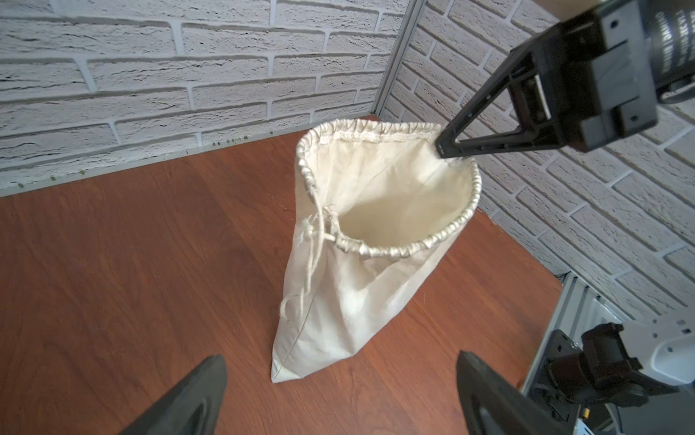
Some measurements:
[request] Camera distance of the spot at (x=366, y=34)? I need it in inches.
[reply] Around 25.4 inches
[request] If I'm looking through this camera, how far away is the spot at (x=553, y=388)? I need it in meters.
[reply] Around 0.423 meters
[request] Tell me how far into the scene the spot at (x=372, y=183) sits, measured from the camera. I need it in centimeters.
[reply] Around 22.1 centimeters
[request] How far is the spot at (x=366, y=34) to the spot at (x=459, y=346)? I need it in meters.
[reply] Around 0.720 meters
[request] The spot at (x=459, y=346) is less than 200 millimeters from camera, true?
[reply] No
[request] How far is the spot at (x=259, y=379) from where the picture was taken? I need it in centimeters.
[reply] Around 32.3 centimeters
